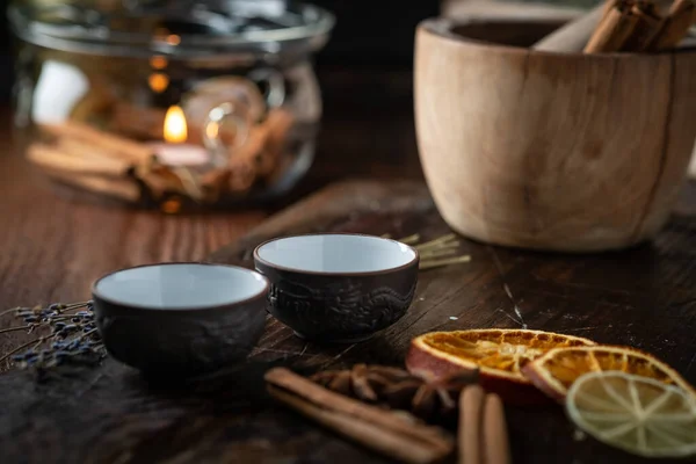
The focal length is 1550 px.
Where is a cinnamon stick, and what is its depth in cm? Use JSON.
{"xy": [101, 140], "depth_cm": 88.6}
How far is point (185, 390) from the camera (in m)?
0.584
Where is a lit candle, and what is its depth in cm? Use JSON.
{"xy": [179, 143], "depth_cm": 89.5}
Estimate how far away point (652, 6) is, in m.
0.721
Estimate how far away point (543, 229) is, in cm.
74.9
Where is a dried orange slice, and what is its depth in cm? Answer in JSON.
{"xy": [487, 356], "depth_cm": 60.4}
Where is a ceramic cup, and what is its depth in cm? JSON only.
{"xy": [180, 314], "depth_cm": 56.3}
